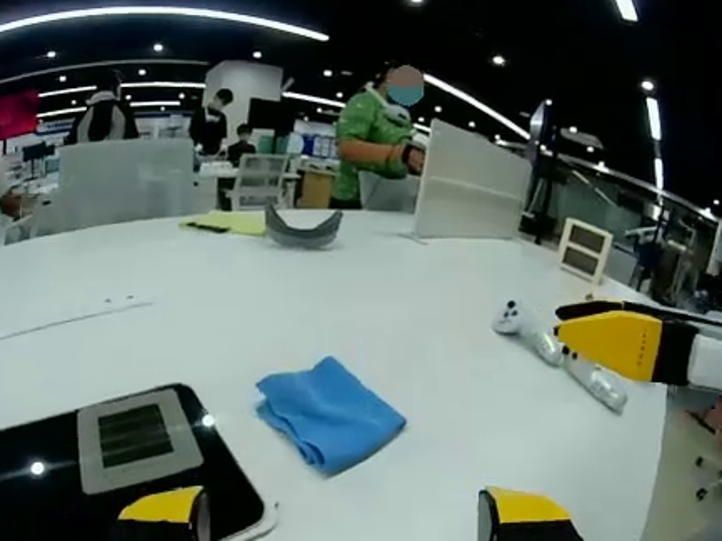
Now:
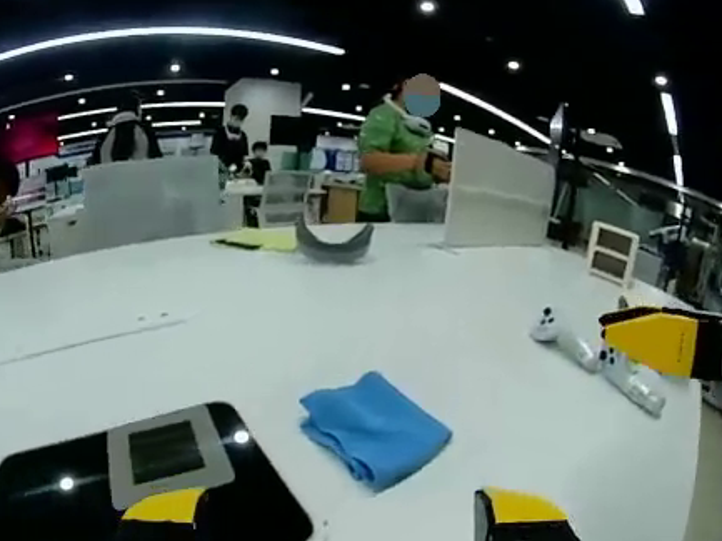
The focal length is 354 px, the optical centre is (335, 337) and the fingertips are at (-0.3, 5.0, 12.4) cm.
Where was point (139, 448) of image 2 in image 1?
[108, 431]
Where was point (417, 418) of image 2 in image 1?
[372, 405]
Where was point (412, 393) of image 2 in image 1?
[368, 380]
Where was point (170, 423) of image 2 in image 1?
[139, 406]
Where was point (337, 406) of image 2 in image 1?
[293, 391]
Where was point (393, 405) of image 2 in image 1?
[348, 391]
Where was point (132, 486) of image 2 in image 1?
[102, 470]
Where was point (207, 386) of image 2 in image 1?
[168, 368]
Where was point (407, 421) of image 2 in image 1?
[362, 408]
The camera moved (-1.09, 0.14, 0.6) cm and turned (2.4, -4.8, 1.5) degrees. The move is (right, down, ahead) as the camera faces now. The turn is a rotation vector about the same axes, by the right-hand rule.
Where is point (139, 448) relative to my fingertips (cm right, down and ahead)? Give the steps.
In image 1: (108, 431)
Lens distortion: too large to triangulate
Depth by eye ~ 23.1 cm
Right of the camera ~ -15.0 cm
Down from the camera ~ 8.5 cm
Offset = (right, down, depth) - fingertips = (-15.0, 8.5, 23.1) - (-0.3, 5.0, 12.4) = (-14.7, 3.5, 10.7) cm
Would the fingertips close on that exact spot? no
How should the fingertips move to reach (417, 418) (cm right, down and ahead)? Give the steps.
In image 1: (372, 405)
Lens distortion: too large to triangulate
Depth by eye ~ 28.5 cm
Right of the camera ~ 6.9 cm
Down from the camera ~ 6.8 cm
Offset = (right, down, depth) - fingertips = (6.9, 6.8, 28.5) - (-0.3, 5.0, 12.4) = (7.2, 1.8, 16.1) cm
Would the fingertips close on that exact spot? no
